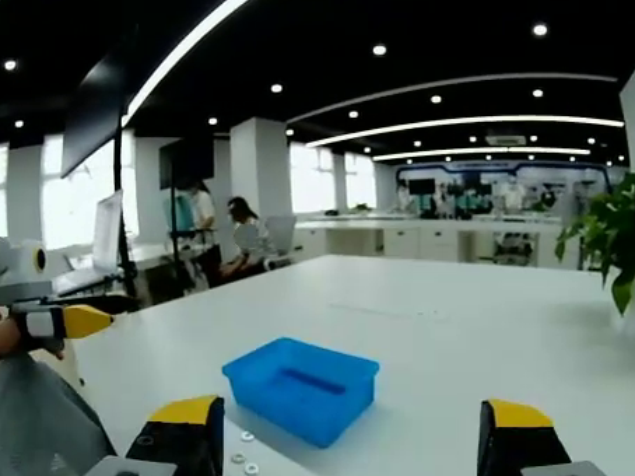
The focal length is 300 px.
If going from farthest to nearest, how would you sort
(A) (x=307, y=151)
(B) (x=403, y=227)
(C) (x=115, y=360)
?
(A) (x=307, y=151) → (B) (x=403, y=227) → (C) (x=115, y=360)

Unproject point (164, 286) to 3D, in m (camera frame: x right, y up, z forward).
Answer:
(-1.585, -0.463, 2.721)

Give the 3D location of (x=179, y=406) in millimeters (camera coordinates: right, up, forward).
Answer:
(-73, -84, 122)

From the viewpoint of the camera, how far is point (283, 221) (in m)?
2.67

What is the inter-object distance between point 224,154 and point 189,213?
339.4 centimetres

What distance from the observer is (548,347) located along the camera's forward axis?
0.36 m

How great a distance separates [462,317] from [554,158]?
5551mm

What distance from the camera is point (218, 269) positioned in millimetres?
2618

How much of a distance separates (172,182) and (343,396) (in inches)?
77.34

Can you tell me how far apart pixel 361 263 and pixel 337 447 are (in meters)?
0.96

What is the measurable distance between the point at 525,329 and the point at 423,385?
10.77 inches

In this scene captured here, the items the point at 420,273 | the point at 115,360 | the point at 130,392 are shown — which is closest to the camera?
the point at 130,392

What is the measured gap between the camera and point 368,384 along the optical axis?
0.30m

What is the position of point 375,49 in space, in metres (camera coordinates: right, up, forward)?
(0.508, 1.850, 2.420)

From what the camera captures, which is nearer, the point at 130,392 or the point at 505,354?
the point at 130,392

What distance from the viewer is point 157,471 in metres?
0.07

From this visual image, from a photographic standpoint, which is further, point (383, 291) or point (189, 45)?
point (189, 45)

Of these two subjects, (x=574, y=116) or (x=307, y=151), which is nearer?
(x=574, y=116)

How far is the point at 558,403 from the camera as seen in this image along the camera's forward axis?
0.747 ft

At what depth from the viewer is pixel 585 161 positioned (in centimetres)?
362.4

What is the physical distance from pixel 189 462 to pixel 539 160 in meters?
6.05

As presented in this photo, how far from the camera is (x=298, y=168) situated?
17.775ft

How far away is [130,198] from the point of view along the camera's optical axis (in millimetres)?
3886
